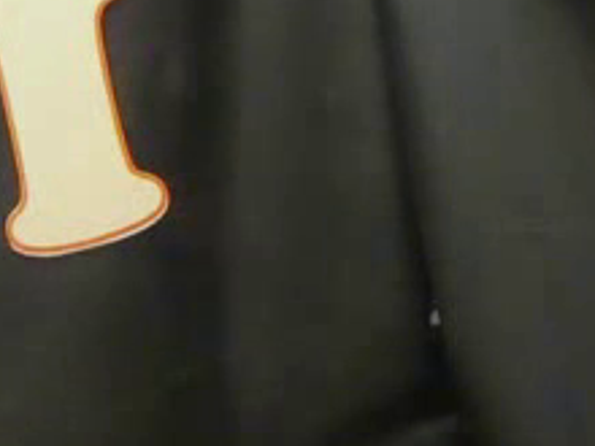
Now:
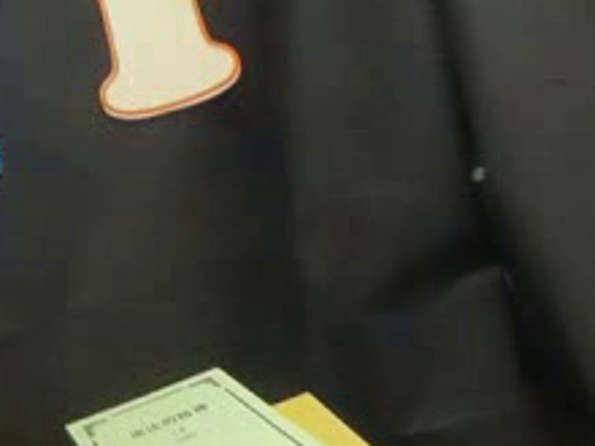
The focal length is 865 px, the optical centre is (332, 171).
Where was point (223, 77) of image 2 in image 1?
[148, 209]
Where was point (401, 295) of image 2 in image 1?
[347, 440]
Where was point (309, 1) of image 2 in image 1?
[253, 122]
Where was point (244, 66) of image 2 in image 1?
[173, 197]
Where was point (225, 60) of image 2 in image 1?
[152, 191]
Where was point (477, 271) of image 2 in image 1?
[431, 420]
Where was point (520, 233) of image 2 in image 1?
[477, 391]
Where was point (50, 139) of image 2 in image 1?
out of view
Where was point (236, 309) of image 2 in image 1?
out of view
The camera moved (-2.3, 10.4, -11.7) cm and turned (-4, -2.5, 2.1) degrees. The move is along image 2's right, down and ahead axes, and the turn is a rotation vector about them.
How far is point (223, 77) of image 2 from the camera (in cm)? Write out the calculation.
Match in image 1: (148, 209)
Lens distortion: too large to triangulate
Estimated depth ≈ 97.4 cm
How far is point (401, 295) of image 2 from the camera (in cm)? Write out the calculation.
Match in image 1: (347, 440)
Lens distortion: too large to triangulate
Estimated depth ≈ 105.6 cm
